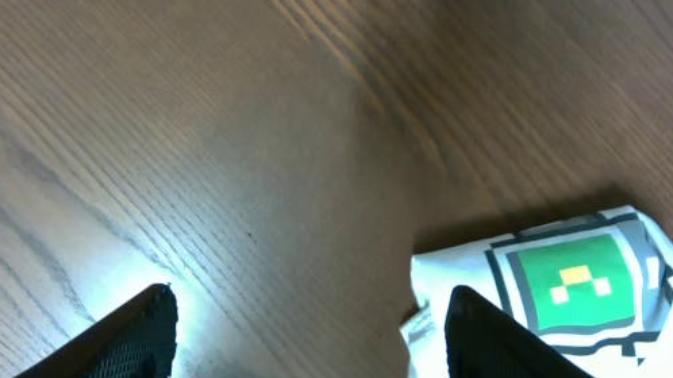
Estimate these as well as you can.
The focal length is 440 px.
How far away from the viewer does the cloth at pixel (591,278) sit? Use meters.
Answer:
0.270
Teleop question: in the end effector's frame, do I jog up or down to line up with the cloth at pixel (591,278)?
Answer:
down
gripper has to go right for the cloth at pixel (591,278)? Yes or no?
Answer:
yes
